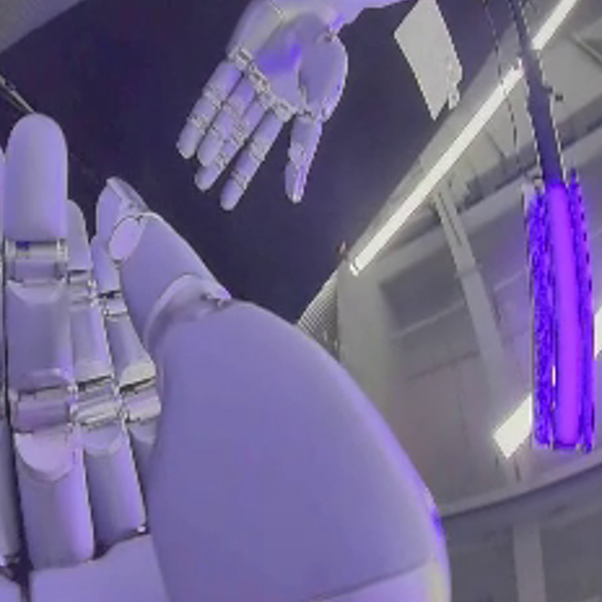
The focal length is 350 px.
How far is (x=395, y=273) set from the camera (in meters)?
3.485

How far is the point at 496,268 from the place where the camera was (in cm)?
281.4

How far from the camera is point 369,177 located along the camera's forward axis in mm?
1259

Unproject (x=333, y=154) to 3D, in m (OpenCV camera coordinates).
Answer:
(0.120, -0.395, 1.169)

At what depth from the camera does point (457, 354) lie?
2.974m

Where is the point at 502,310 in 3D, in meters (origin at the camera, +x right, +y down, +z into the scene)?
(1.705, 0.047, 2.781)

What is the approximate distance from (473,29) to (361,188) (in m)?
0.679

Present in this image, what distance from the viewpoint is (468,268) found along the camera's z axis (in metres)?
2.681

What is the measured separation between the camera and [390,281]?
3493 mm

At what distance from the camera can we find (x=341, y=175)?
121.5 cm

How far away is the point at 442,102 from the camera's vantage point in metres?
1.207

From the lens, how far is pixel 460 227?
277.0 cm

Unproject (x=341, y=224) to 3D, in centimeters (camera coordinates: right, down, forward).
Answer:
(15.3, -22.6, 131.2)
